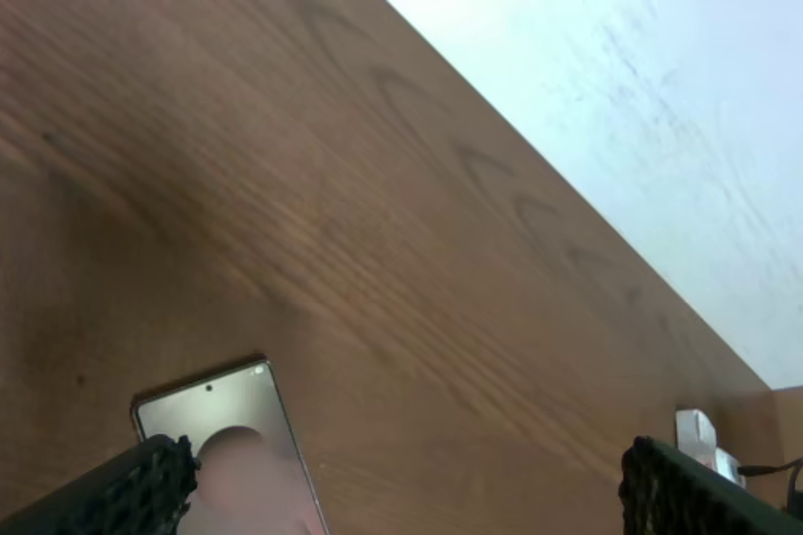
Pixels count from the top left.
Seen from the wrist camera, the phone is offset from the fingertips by 8 centimetres left.
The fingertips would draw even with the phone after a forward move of 12 centimetres.
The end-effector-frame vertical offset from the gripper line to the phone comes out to 16 centimetres down.
